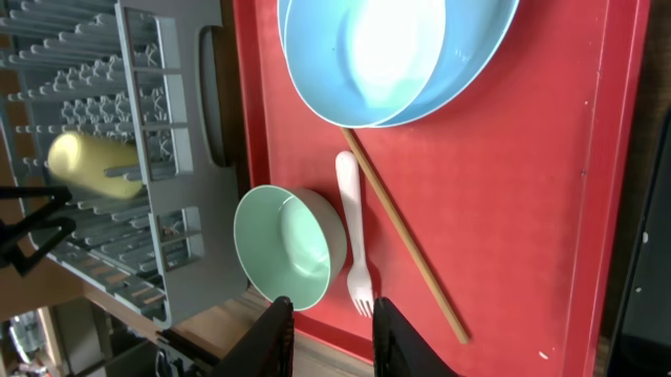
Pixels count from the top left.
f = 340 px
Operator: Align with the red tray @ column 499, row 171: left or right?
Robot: right
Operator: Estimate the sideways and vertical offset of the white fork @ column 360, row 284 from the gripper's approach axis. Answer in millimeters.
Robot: right by 24 mm; down by 138 mm
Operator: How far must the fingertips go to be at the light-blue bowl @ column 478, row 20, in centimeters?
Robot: ~20.4 cm
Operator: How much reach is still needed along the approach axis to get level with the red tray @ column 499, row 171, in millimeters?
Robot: ~145 mm
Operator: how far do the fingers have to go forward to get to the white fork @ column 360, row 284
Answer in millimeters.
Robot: ~174 mm
